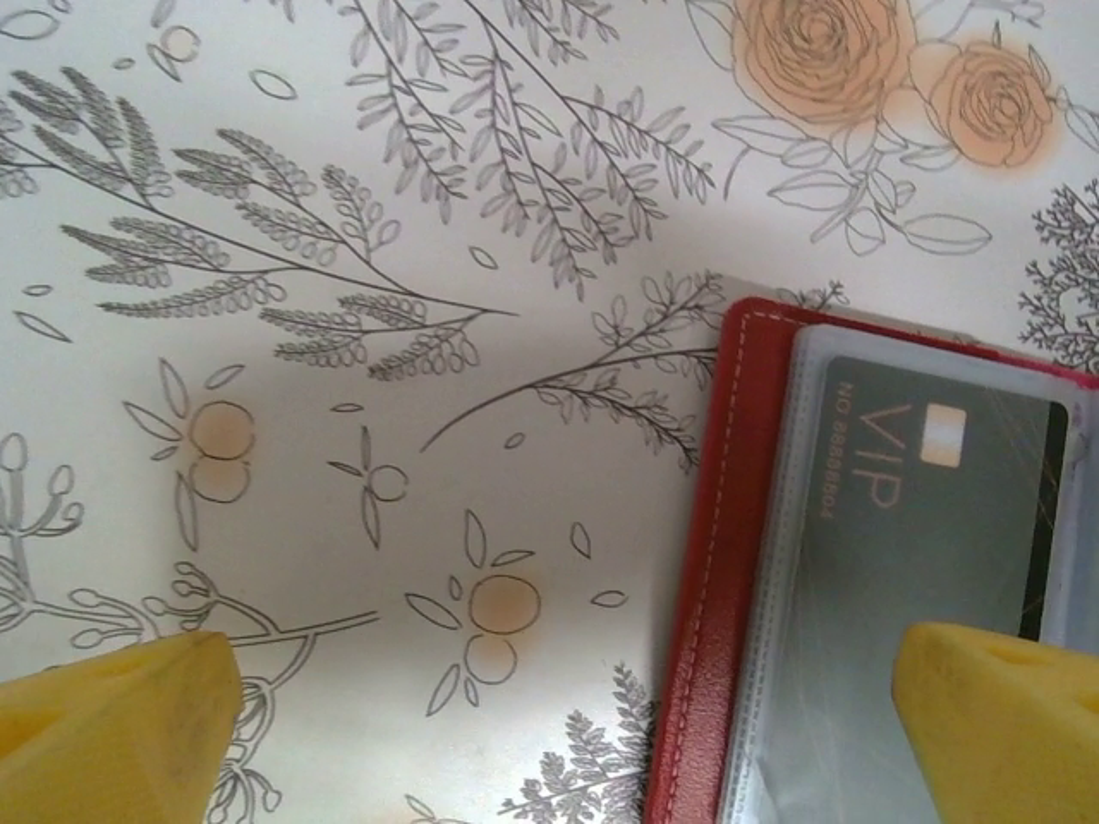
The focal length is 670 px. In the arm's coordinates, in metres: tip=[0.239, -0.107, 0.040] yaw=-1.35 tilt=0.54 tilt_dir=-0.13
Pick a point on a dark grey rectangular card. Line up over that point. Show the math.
Dark grey rectangular card: at (936, 471)
Going straight down, the gripper lands at: (536, 609)
Error right in the image ≈ 0.075 m
Error up in the image ≈ 0.023 m
Image right, in the arm's axes = (cos(yaw), sin(yaw)) = (cos(-1.35), sin(-1.35)) = (0.219, -0.976)
Image up, in the arm's axes = (-sin(yaw), cos(yaw)) = (0.976, 0.219)
Move = error right · image right + error up · image up = 0.075 · (0.219, -0.976) + 0.023 · (0.976, 0.219) = (0.039, -0.068) m
Target = tip + move = (0.239, -0.107) + (0.039, -0.068) = (0.278, -0.175) m
Distance to move = √(0.039² + (-0.068)²) = 0.078 m
Lined up already (within 0.02 m)? 0.078 ≥ 0.02, so no
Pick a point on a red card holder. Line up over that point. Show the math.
Red card holder: at (761, 327)
Going straight down, the gripper lands at: (536, 609)
Error right in the image ≈ 0.042 m
Error up in the image ≈ 0.051 m
Image right, in the arm's axes = (cos(yaw), sin(yaw)) = (cos(-1.35), sin(-1.35)) = (0.219, -0.976)
Image up, in the arm's axes = (-sin(yaw), cos(yaw)) = (0.976, 0.219)
Move = error right · image right + error up · image up = 0.042 · (0.219, -0.976) + 0.051 · (0.976, 0.219) = (0.059, -0.030) m
Target = tip + move = (0.239, -0.107) + (0.059, -0.030) = (0.298, -0.137) m
Distance to move = √(0.059² + (-0.030)²) = 0.066 m
Lined up already (within 0.02 m)? 0.066 ≥ 0.02, so no
